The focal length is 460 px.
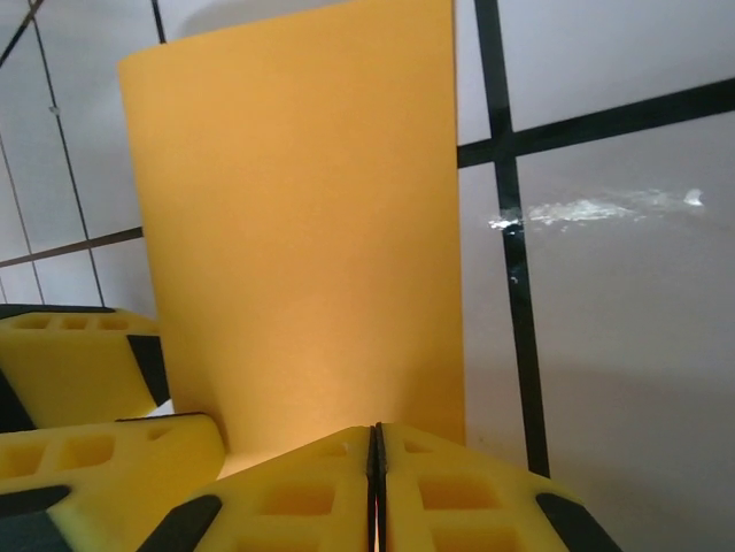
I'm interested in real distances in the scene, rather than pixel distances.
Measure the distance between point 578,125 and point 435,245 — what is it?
0.102ft

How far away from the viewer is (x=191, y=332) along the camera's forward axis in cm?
12.0

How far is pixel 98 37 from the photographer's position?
15.9 cm

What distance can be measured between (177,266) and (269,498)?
0.070 metres

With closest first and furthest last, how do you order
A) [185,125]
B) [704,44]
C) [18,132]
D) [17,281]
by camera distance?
1. [704,44]
2. [185,125]
3. [18,132]
4. [17,281]

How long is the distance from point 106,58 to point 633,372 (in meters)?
0.184

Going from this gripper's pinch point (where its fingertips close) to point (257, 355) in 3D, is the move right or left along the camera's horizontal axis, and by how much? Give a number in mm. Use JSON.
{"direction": "left", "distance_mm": 28}

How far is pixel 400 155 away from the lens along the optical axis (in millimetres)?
86

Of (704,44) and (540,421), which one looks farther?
(540,421)

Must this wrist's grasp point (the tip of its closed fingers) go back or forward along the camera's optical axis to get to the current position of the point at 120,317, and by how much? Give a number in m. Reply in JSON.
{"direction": "forward", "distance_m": 0.065}

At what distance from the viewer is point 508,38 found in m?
0.071

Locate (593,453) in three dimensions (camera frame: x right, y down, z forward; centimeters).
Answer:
(3.8, 2.9, 7.6)

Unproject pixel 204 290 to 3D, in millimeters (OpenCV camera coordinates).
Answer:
(-40, 2, 113)

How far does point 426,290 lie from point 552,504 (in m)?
0.042

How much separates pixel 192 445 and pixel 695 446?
102mm

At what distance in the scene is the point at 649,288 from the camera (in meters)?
0.066

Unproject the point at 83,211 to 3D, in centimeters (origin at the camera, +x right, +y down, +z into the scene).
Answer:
(-12.8, -3.1, 20.2)

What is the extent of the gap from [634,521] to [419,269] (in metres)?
0.056

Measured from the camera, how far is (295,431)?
0.109m

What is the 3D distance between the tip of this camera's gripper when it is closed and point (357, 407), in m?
0.011

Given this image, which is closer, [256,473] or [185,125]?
[256,473]

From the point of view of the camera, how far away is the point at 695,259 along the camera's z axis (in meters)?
0.061

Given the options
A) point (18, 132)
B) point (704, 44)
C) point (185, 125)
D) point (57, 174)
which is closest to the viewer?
point (704, 44)

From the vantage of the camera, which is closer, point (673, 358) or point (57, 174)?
point (673, 358)

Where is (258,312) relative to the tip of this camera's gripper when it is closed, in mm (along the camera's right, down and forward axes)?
(-27, -27, 14)

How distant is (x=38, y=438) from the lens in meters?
0.096

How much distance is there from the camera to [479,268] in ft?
0.271
